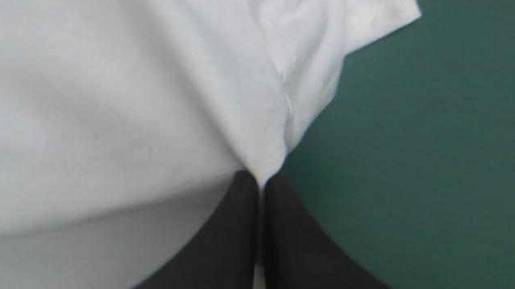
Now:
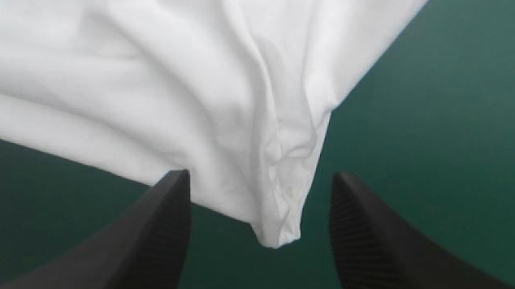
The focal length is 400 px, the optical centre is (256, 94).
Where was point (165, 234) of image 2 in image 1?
on the gripper
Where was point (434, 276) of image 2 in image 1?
on the gripper
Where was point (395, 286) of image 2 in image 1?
on the gripper
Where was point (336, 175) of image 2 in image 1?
on the gripper
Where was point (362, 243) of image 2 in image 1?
on the gripper
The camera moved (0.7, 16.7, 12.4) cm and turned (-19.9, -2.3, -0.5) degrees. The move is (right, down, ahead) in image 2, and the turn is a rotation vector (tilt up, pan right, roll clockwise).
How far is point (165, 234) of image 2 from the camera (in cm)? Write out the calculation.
In image 1: it moves with the camera, so can't triangulate
Depth by eye ≈ 9.4 cm
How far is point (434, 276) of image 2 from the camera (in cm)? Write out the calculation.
In image 1: it moves with the camera, so can't triangulate
Depth by eye ≈ 6.9 cm
